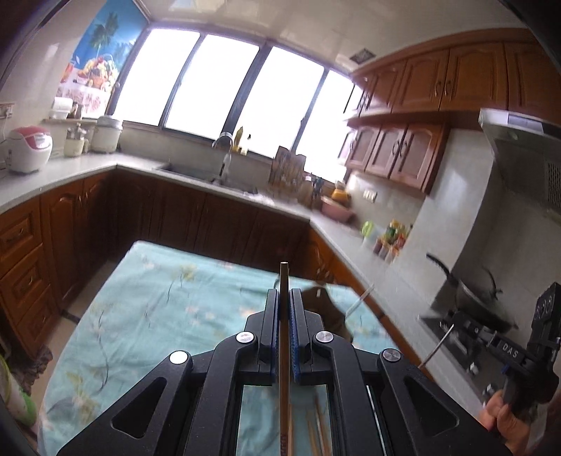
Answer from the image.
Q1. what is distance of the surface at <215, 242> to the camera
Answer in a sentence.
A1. The camera is 1.39 m from the surface at <215, 242>.

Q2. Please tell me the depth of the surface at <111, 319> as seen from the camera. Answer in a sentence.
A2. Its depth is about 0.29 m.

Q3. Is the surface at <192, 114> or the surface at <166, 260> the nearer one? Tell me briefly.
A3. Should be the surface at <166, 260>.

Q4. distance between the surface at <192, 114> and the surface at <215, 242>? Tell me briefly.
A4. roughly 1.29 m

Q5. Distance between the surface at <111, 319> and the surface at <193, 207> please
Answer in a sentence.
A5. My estimate is 1.09 m.

